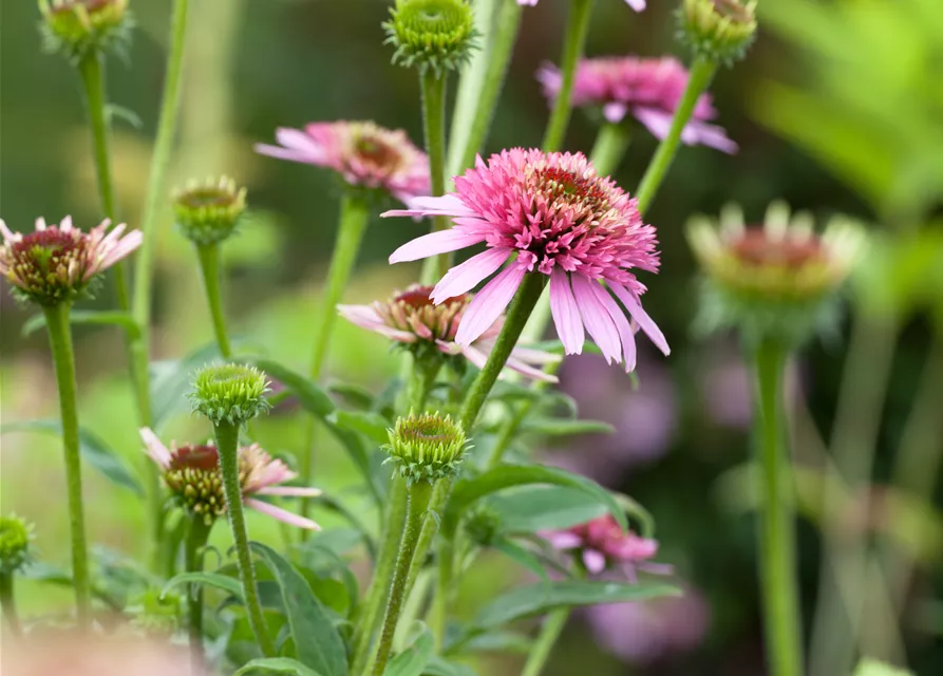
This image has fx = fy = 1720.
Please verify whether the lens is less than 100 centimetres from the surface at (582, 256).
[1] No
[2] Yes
2
